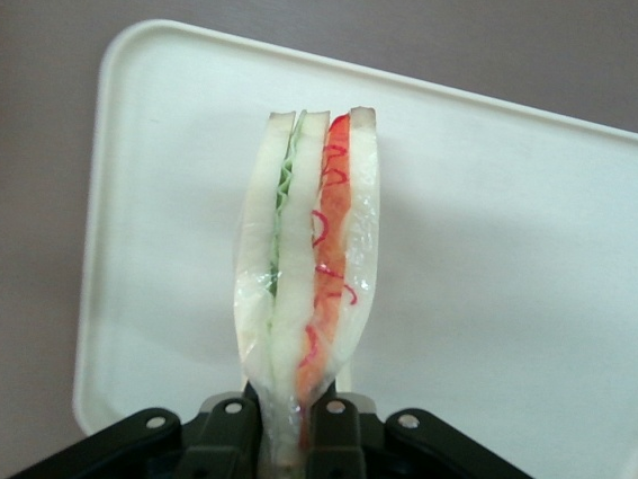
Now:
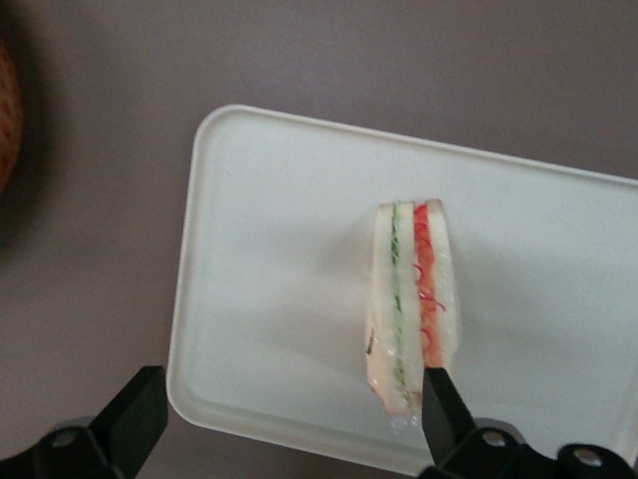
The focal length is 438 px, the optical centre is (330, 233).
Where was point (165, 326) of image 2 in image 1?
[72, 325]
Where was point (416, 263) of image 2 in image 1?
moved
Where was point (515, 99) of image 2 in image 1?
[546, 33]
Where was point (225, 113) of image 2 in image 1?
[148, 31]
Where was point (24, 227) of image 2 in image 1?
out of view
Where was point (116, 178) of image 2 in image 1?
out of view
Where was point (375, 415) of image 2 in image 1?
hidden
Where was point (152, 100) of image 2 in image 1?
[39, 8]
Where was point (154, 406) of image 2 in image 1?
on the gripper
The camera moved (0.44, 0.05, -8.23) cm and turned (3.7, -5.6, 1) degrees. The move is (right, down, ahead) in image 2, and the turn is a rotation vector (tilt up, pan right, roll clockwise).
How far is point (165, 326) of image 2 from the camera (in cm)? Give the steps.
Match in image 1: (72, 325)
Lens distortion: small
Without the rotation = (72, 325) rotated by (-3.7, 5.6, -1) degrees = (125, 354)
Shift in x = 125 - 165 = -40 px
Pixels from centre = 125 - 330 = -205 px
Depth = (focal length · move right - pixels from centre · move ahead) / shift = (438 · 0.44 - (-205) · (-8.23)) / (-40) = (192.72 - 1687.15) / (-40) = -1494.43 / (-40) = 37.4 cm
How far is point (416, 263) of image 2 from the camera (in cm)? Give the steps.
Match in image 1: it moved, so can't triangulate
Depth ≈ 31.2 cm
